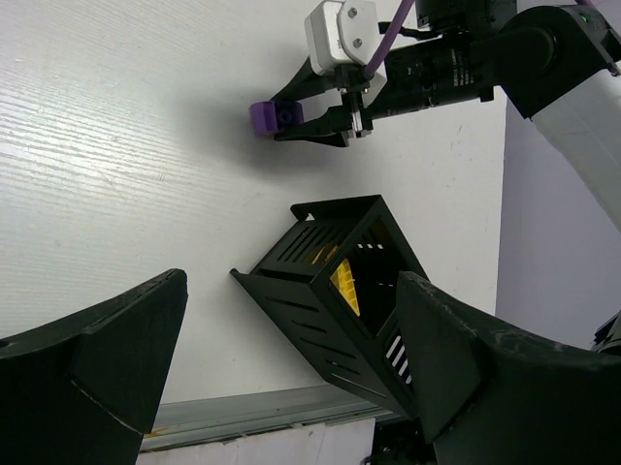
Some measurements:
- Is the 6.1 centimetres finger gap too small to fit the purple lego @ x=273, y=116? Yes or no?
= No
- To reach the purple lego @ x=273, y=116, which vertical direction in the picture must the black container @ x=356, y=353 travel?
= up
